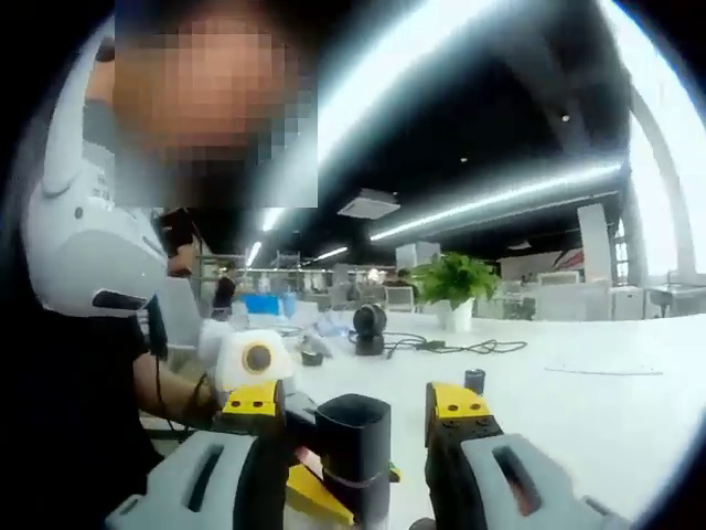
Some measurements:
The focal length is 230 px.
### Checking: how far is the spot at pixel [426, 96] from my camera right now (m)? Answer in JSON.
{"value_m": 1.671}

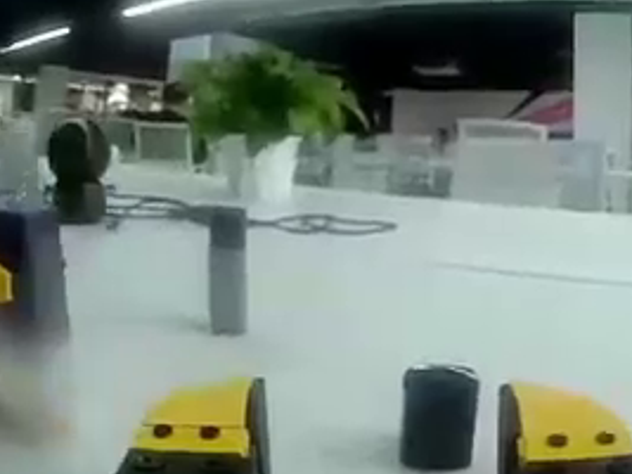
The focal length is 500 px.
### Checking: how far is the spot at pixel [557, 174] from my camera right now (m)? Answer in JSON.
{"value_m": 1.379}

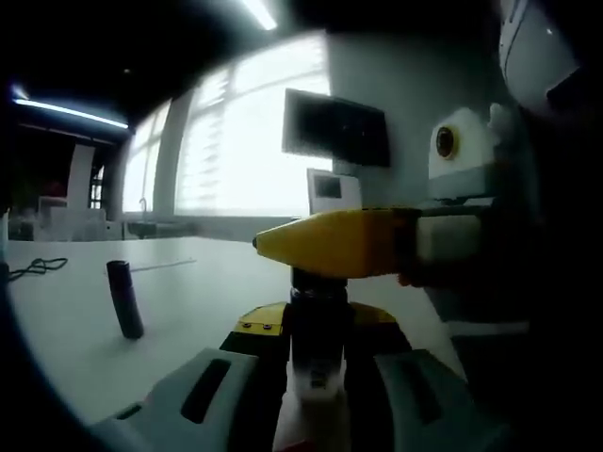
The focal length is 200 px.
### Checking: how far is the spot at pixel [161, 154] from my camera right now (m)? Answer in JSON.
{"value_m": 2.020}

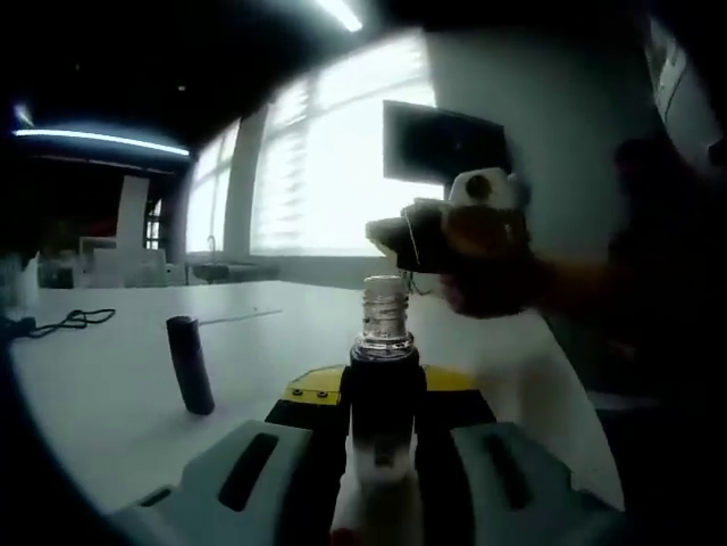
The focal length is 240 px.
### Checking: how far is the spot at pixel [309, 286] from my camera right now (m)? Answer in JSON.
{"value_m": 0.926}

